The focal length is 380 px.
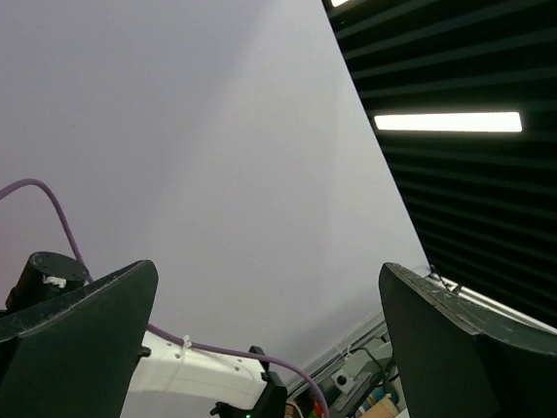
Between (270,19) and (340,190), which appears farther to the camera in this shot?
(340,190)

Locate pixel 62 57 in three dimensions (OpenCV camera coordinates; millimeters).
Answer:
(-343, -240, 612)

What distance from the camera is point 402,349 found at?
12.1cm

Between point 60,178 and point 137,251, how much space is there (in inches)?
7.13

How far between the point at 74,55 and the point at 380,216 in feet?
2.218

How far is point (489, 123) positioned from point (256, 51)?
2.168 meters

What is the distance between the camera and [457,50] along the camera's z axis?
2.297 metres

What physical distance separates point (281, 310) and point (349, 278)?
0.581 feet

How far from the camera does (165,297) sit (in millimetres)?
748

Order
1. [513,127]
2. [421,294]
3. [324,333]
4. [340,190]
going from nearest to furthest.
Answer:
1. [421,294]
2. [340,190]
3. [324,333]
4. [513,127]

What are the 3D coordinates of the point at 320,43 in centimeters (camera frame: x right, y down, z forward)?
(8.1, -31.7, 73.9)

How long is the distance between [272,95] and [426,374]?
0.682 meters

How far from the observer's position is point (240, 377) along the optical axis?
47.7 cm

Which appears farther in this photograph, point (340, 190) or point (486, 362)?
point (340, 190)

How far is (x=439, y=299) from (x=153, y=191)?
0.658m

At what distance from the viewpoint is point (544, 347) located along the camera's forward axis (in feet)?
0.203

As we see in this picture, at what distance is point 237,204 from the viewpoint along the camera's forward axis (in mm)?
757

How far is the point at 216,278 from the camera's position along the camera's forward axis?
0.777 metres

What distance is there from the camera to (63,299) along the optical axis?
0.101 meters

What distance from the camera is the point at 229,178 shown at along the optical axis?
74.0 centimetres

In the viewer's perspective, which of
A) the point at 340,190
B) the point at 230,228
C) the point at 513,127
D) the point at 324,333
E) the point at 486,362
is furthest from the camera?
the point at 513,127

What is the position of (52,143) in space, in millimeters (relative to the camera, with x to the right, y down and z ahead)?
(-375, -108, 632)

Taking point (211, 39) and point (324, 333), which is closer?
point (211, 39)
